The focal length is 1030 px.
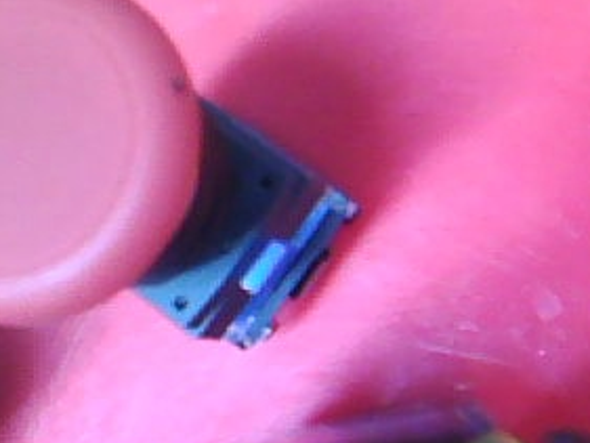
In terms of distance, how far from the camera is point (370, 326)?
175 millimetres

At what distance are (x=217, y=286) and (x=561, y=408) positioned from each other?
62 millimetres

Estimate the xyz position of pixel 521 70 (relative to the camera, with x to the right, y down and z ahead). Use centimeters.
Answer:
(3.8, -2.5, 17.3)

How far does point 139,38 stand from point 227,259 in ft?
0.14

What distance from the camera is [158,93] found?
10.8 cm

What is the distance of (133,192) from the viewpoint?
10.7 cm

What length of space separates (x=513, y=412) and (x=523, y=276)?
0.02 metres

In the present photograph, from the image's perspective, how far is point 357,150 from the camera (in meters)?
0.18

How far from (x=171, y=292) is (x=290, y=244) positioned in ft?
0.06

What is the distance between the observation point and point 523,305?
16.8cm

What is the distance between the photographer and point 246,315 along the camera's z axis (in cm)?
15.6

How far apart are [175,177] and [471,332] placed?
7.8 centimetres

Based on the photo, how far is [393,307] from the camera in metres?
0.17

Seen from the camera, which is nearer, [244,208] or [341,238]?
[244,208]

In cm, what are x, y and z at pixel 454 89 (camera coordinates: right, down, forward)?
(2.7, -2.3, 17.6)

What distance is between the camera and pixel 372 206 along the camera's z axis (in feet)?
0.58

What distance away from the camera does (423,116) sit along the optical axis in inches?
6.95

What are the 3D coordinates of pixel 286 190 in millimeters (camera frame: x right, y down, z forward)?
(-1, -4, 145)

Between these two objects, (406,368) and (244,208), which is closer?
(244,208)
